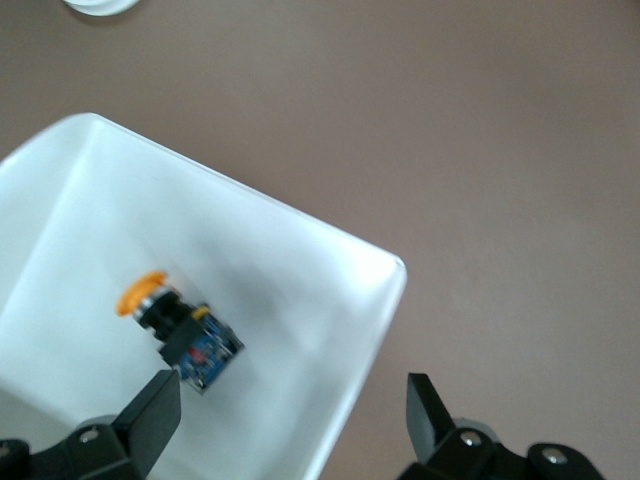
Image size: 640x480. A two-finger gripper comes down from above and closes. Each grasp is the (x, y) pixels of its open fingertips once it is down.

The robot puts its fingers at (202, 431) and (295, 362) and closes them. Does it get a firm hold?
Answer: No

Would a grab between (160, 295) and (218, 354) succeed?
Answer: No

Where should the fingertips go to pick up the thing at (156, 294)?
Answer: [[156, 364], [222, 284]]

